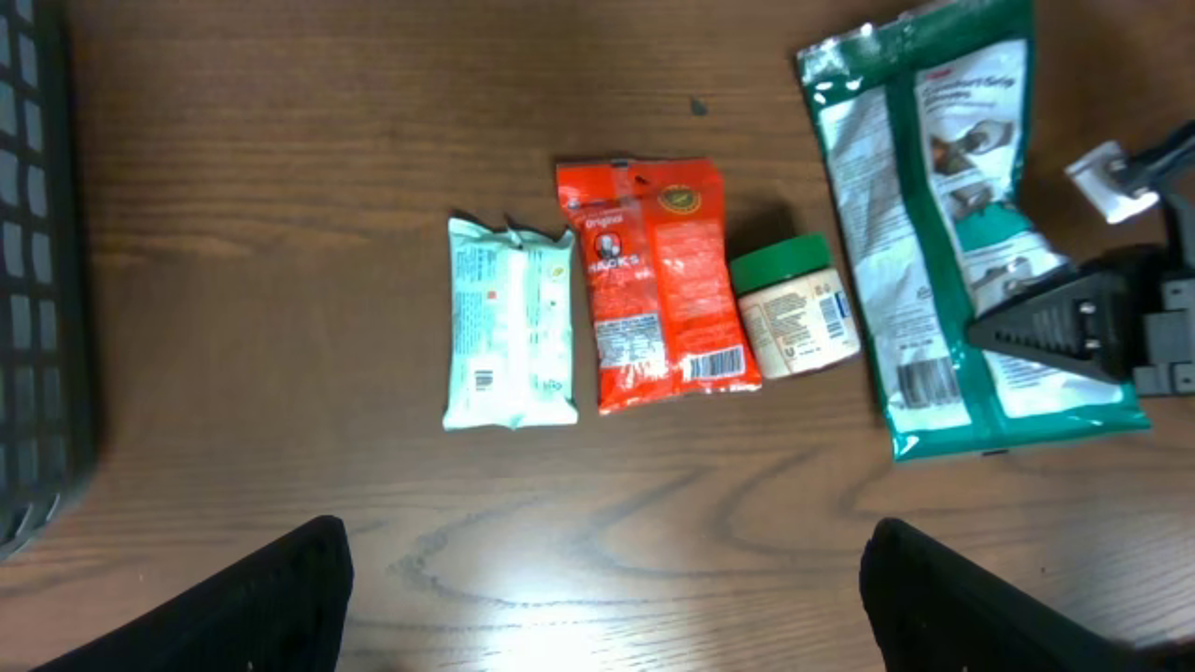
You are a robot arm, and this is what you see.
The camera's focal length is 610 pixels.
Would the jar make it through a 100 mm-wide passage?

yes

